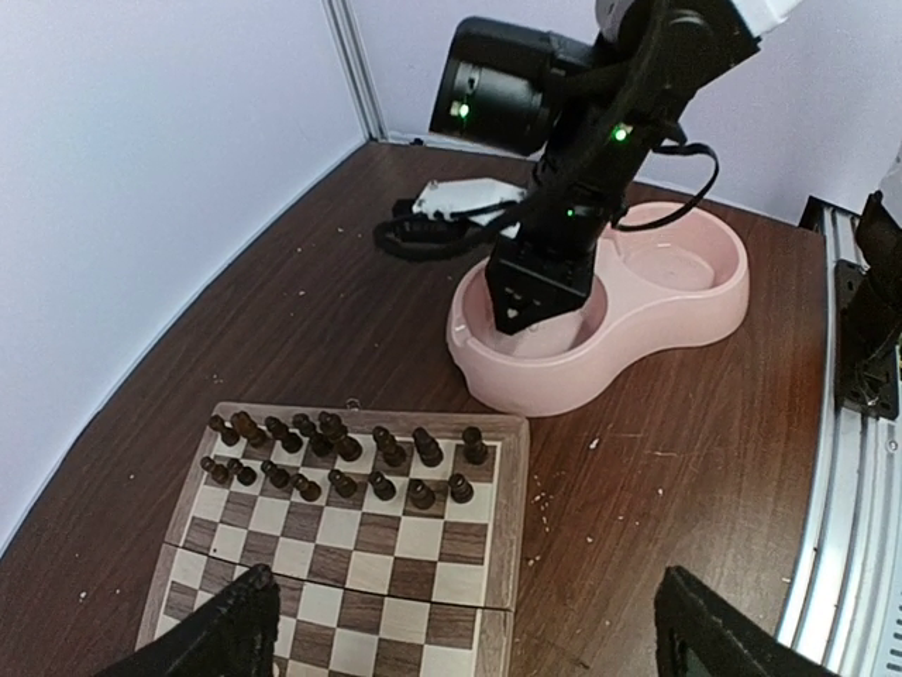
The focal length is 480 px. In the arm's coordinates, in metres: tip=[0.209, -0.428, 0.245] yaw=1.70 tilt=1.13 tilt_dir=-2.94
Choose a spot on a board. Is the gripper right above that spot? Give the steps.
Board: pixel (399, 588)
Going straight down, the gripper lands at: (522, 659)
Gap right in the picture: about -0.078 m
Gap up in the picture: about 0.046 m
Picture right, in the arm's axes = (cos(yaw), sin(yaw)) = (cos(1.70), sin(1.70)) = (-0.129, 0.992)
Picture up, in the arm's axes = (-sin(yaw), cos(yaw)) = (-0.992, -0.129)
Move = gap right * picture right + gap up * picture up = -0.078 * (-0.129, 0.992) + 0.046 * (-0.992, -0.129) = (-0.036, -0.083) m
Goal = tip + move = (0.209, -0.428) + (-0.036, -0.083) = (0.173, -0.511) m
Length of the move = sqrt((-0.036)^2 + (-0.083)^2) = 0.090 m
Lined up (within 0.02 m)? 0.090 >= 0.02, so no
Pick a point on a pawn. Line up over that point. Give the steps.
Pawn: pixel (217, 423)
Going straight down, the gripper lands at: (522, 659)
Gap right in the picture: about -0.238 m
Gap up in the picture: about 0.165 m
Picture right, in the arm's axes = (cos(yaw), sin(yaw)) = (cos(1.70), sin(1.70)) = (-0.129, 0.992)
Picture up, in the arm's axes = (-sin(yaw), cos(yaw)) = (-0.992, -0.129)
Move = gap right * picture right + gap up * picture up = -0.238 * (-0.129, 0.992) + 0.165 * (-0.992, -0.129) = (-0.133, -0.257) m
Goal = tip + move = (0.209, -0.428) + (-0.133, -0.257) = (0.076, -0.685) m
Length of the move = sqrt((-0.133)^2 + (-0.257)^2) = 0.289 m
Already lined up (within 0.02 m)? 0.289 >= 0.02, so no
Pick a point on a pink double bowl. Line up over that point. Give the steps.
Pink double bowl: pixel (540, 373)
Going straight down, the gripper lands at: (522, 659)
Gap right in the picture: about 0.026 m
Gap up in the picture: about 0.195 m
Picture right, in the arm's axes = (cos(yaw), sin(yaw)) = (cos(1.70), sin(1.70)) = (-0.129, 0.992)
Picture up, in the arm's axes = (-sin(yaw), cos(yaw)) = (-0.992, -0.129)
Move = gap right * picture right + gap up * picture up = 0.026 * (-0.129, 0.992) + 0.195 * (-0.992, -0.129) = (-0.197, 0.001) m
Goal = tip + move = (0.209, -0.428) + (-0.197, 0.001) = (0.012, -0.427) m
Length of the move = sqrt((-0.197)^2 + 0.001^2) = 0.197 m
Already lined up (within 0.02 m)? 0.197 >= 0.02, so no
